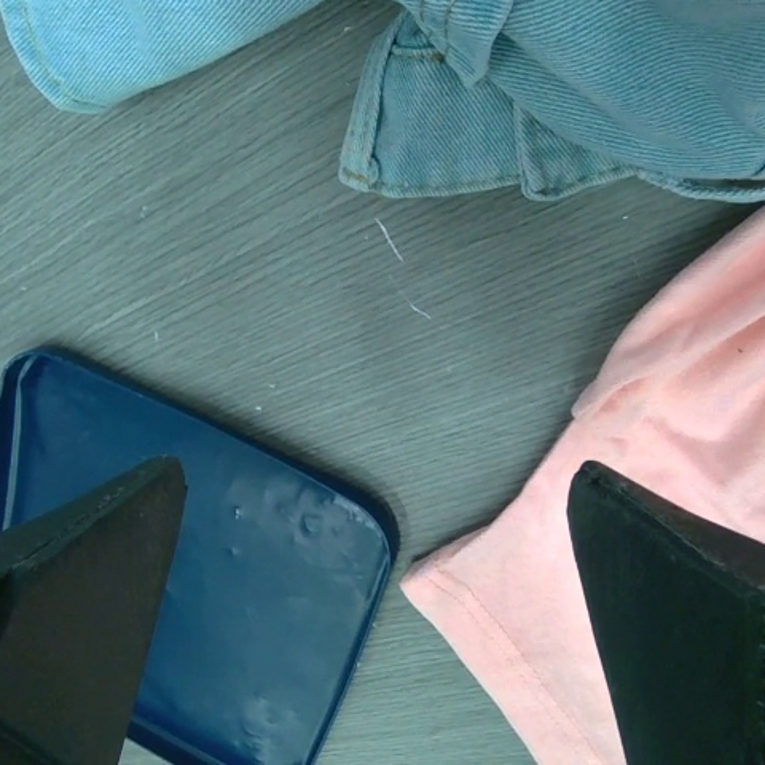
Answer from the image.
> Measured horizontally, which side edge of the photo is a longer distance from the blue denim cloth @ 525,86: left or right?
left
> Nudging the blue denim cloth @ 525,86 so it sits nearer the image's vertical centre line means moving it which way, left or right?
left
